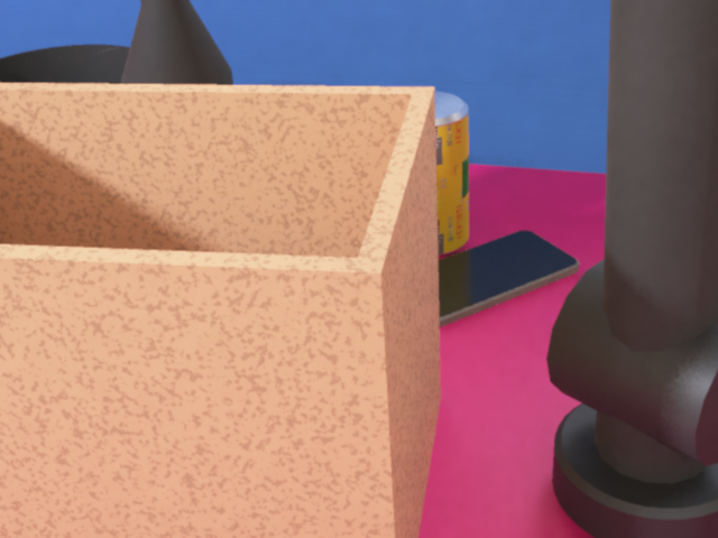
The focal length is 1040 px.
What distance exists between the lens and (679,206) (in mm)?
469

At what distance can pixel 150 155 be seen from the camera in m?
0.620

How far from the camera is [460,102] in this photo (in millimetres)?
813

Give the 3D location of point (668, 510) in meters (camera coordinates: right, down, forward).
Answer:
(0.163, 0.128, 0.546)

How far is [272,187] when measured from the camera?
61.8 cm

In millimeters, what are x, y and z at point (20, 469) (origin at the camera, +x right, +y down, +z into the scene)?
(-164, 97, 505)

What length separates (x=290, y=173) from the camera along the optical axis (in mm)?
610

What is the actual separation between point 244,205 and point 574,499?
10.13 inches

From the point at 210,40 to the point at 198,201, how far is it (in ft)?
0.429

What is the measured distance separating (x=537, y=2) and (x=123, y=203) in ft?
1.947

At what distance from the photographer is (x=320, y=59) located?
1176 millimetres

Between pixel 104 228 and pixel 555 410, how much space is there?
0.312 meters

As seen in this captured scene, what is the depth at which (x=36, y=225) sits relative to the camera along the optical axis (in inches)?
26.03

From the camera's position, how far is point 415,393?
0.547 m

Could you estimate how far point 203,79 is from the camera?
27.09 inches

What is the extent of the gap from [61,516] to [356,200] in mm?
239

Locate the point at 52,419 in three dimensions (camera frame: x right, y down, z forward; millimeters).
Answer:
(-143, 70, 484)
